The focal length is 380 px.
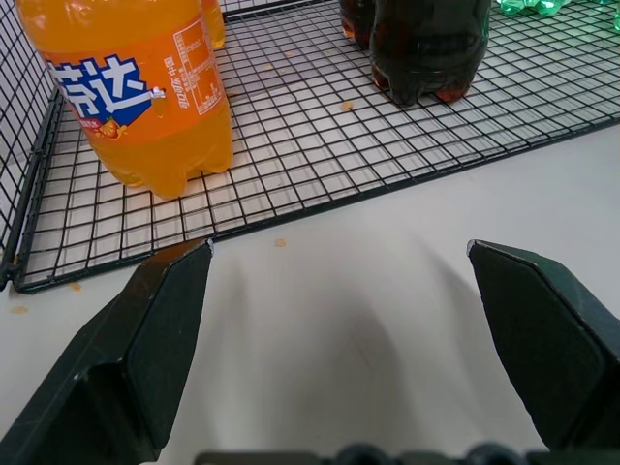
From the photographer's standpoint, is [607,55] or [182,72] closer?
[182,72]

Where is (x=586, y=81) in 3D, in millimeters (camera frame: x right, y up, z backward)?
(173, 95, -236)

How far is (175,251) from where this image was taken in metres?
0.091

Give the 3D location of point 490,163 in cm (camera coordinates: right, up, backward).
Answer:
(9.0, 3.5, -18.9)

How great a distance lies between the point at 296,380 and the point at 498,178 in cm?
13.2

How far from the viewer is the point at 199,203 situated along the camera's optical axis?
18.4 centimetres

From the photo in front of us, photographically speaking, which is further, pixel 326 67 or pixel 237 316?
pixel 326 67

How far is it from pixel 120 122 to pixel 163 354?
0.376 ft

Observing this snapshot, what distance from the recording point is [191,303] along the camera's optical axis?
9.1 centimetres

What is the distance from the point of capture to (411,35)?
0.662 feet

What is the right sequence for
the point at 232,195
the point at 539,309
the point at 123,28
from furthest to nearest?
the point at 232,195
the point at 123,28
the point at 539,309

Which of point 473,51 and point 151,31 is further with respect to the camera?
point 473,51

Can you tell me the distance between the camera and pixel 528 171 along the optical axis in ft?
0.595

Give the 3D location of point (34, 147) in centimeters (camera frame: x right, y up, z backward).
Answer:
(-16.2, 5.1, -22.2)

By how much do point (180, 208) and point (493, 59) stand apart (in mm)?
239

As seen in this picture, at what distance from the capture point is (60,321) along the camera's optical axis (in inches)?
5.66

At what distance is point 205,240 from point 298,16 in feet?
1.118

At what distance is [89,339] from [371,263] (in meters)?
0.108

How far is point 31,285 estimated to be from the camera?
6.09 inches

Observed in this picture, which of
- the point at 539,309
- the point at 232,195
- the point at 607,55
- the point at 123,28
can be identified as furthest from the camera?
the point at 607,55

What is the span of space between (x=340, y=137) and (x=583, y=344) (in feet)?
0.559

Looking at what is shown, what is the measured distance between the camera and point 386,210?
6.75 inches

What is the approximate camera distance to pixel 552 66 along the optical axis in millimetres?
254
